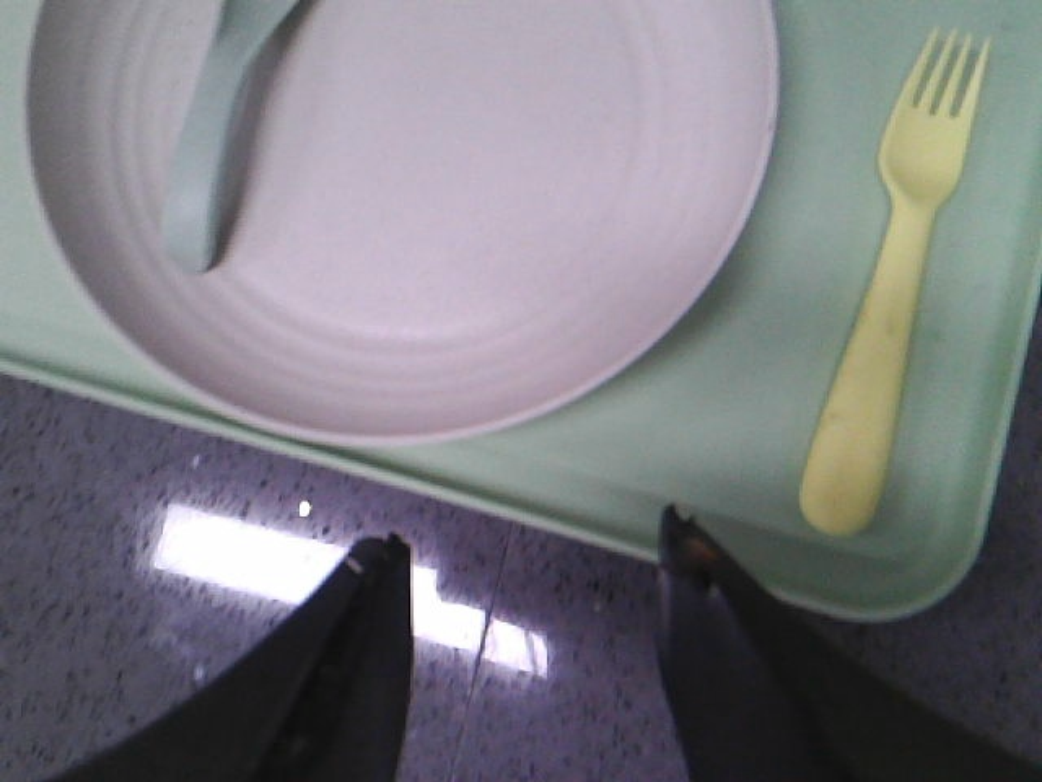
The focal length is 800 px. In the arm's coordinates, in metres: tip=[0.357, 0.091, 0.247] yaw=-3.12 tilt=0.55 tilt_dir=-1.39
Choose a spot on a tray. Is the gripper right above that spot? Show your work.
Tray: pixel (704, 427)
Going straight down, the gripper lands at: (576, 552)
Gap right in the picture: about 0.042 m
Gap up in the picture: about 0.038 m
Picture right, in the arm's axes = (cos(yaw), sin(yaw)) = (cos(-3.12), sin(-3.12)) = (-1.000, -0.022)
Picture up, in the arm's axes = (-sin(yaw), cos(yaw)) = (0.022, -1.000)
Move = gap right * picture right + gap up * picture up = 0.042 * (-1.000, -0.022) + 0.038 * (0.022, -1.000) = (-0.041, -0.039) m
Goal = tip + move = (0.357, 0.091) + (-0.041, -0.039) = (0.316, 0.052) m
Length of the move = sqrt((-0.041)^2 + (-0.039)^2) = 0.057 m
Lined up (within 0.02 m)? 0.057 >= 0.02, so no
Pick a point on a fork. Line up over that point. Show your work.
Fork: pixel (928, 129)
Going straight down, the gripper lands at: (576, 552)
Gap right in the picture: about 0.116 m
Gap up in the picture: about 0.129 m
Picture right, in the arm's axes = (cos(yaw), sin(yaw)) = (cos(-3.12), sin(-3.12)) = (-1.000, -0.022)
Picture up, in the arm's axes = (-sin(yaw), cos(yaw)) = (0.022, -1.000)
Move = gap right * picture right + gap up * picture up = 0.116 * (-1.000, -0.022) + 0.129 * (0.022, -1.000) = (-0.113, -0.132) m
Goal = tip + move = (0.357, 0.091) + (-0.113, -0.132) = (0.244, -0.041) m
Length of the move = sqrt((-0.113)^2 + (-0.132)^2) = 0.174 m
Lined up already (within 0.02 m)? 0.174 >= 0.02, so no
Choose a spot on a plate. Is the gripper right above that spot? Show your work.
Plate: pixel (497, 191)
Going straight down, the gripper lands at: (576, 552)
Gap right in the picture: about -0.020 m
Gap up in the picture: about 0.116 m
Picture right, in the arm's axes = (cos(yaw), sin(yaw)) = (cos(-3.12), sin(-3.12)) = (-1.000, -0.022)
Picture up, in the arm's axes = (-sin(yaw), cos(yaw)) = (0.022, -1.000)
Move = gap right * picture right + gap up * picture up = -0.020 * (-1.000, -0.022) + 0.116 * (0.022, -1.000) = (0.023, -0.116) m
Goal = tip + move = (0.357, 0.091) + (0.023, -0.116) = (0.380, -0.025) m
Length of the move = sqrt(0.023^2 + (-0.116)^2) = 0.118 m
Lined up (within 0.02 m)? 0.118 >= 0.02, so no
